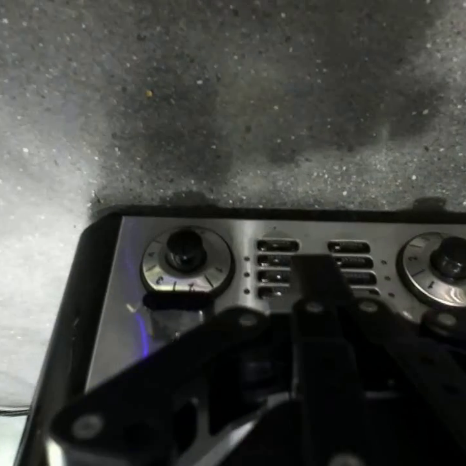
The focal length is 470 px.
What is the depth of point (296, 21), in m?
0.201
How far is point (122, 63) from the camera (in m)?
0.217
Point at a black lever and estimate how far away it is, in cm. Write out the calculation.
Position in the image: (178, 301)
Edges: (143, 300), (213, 302)
Span in the image = sqrt((213 - 143)^2 + (302 - 300)^2) = 70 px
Actual span: about 3.5 cm
Distance from the camera = focal length * actual span / span in the image = 470 * 3.5 / 70 = 23.5 cm
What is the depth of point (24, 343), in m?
0.454
